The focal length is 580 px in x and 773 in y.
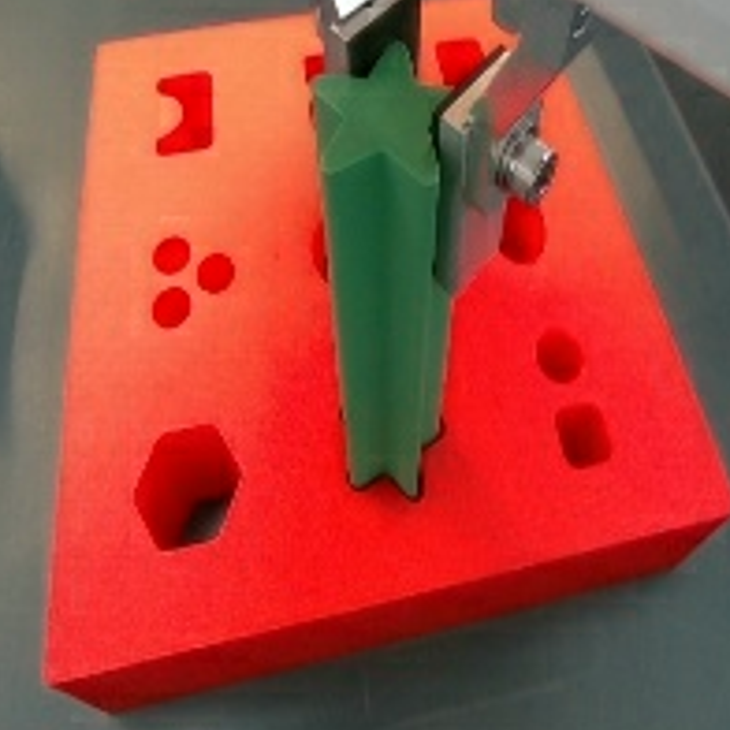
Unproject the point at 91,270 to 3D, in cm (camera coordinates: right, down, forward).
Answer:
(-10.9, -2.9, 23.5)

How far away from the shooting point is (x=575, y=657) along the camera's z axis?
0.224 m

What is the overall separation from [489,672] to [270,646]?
85mm

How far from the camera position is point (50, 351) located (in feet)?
0.914

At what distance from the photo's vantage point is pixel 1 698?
22.1 centimetres

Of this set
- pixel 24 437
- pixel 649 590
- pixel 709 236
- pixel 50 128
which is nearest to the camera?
pixel 649 590

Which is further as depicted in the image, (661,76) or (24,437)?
(661,76)

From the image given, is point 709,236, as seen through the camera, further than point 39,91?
No

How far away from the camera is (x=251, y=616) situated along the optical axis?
7.24 inches

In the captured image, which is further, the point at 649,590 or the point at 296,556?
the point at 649,590

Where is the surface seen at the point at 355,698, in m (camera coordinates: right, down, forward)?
(-0.003, 0.093, 0.219)

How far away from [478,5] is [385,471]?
0.692 feet

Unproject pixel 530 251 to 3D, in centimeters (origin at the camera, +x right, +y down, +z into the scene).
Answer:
(7.6, -3.9, 26.0)

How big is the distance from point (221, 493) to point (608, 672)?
0.534ft

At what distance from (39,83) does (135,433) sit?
235mm

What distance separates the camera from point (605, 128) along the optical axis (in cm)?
33.6

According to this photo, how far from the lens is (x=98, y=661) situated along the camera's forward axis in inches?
7.06

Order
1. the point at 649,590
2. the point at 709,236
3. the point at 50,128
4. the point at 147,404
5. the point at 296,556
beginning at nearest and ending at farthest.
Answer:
the point at 296,556 < the point at 147,404 < the point at 649,590 < the point at 709,236 < the point at 50,128

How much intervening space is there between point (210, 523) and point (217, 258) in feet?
0.269

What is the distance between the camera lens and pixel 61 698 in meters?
0.221

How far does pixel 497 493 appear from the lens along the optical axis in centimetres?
19.8

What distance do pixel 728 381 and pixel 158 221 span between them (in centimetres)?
26.7

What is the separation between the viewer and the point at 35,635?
0.229 metres
